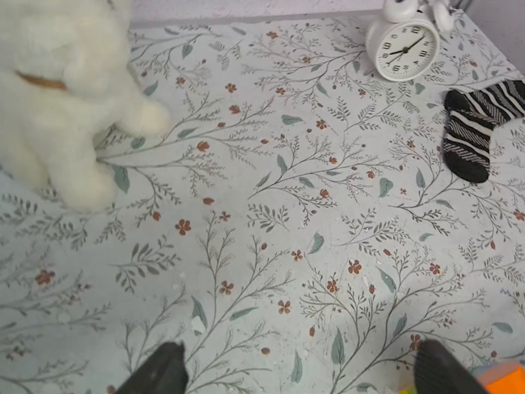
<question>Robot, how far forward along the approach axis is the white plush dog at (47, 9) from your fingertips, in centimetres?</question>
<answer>17.8 centimetres</answer>
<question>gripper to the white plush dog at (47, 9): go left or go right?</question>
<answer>left</answer>
